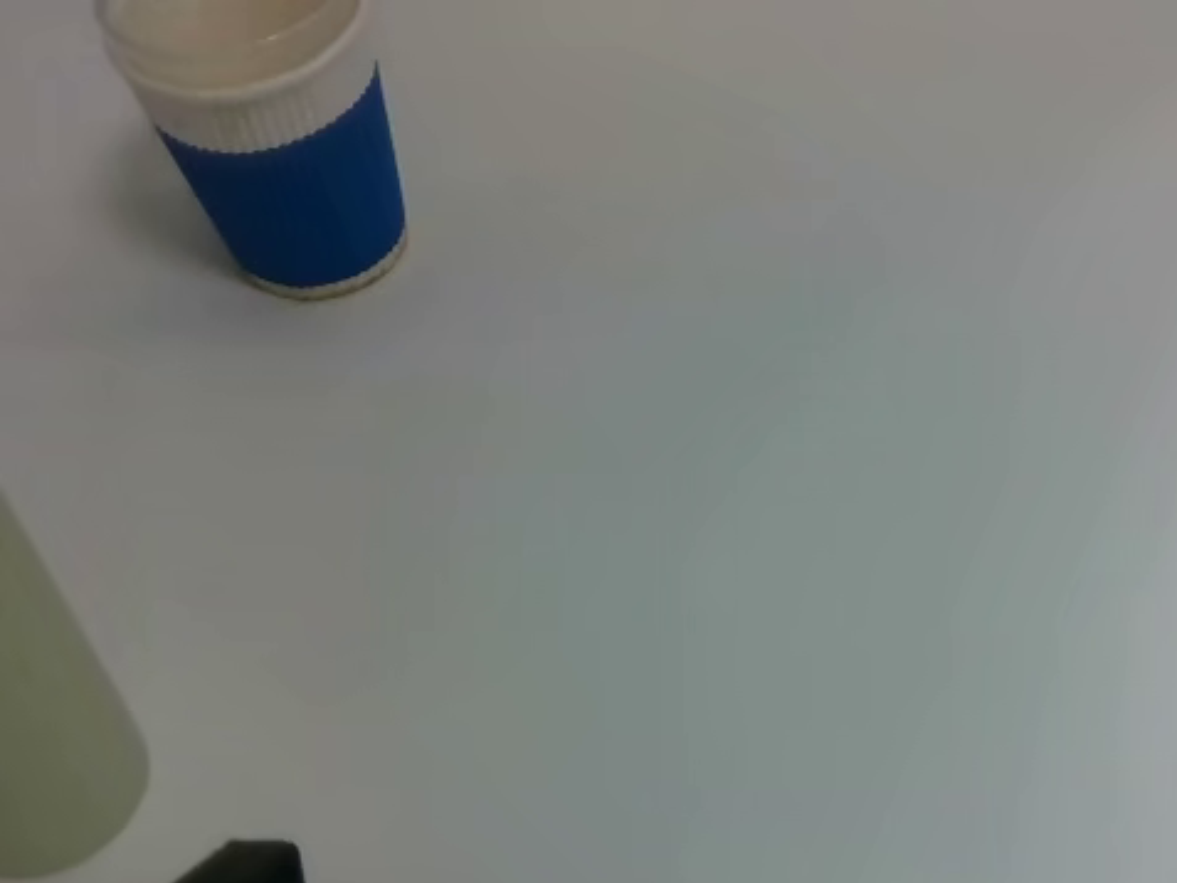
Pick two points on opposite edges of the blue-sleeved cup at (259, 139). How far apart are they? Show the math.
True size ≈ 6.2 cm
Opposite edges: (173, 156), (386, 116)
Size in pixels = √((386 - 173)² + (156 - 116)²) = 217 px
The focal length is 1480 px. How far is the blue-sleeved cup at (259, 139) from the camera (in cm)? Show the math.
Depth = focal length × true size / size in pixels = 1480 × 6.2 / 217 = 42.3 cm
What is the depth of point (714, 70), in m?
0.558
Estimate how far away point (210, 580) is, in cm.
42.4
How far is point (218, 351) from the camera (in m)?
0.477
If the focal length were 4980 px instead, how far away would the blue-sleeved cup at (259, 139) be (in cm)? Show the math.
Depth = focal length × true size / size in pixels = 4980 × 6.2 / 217 = 142.3 cm
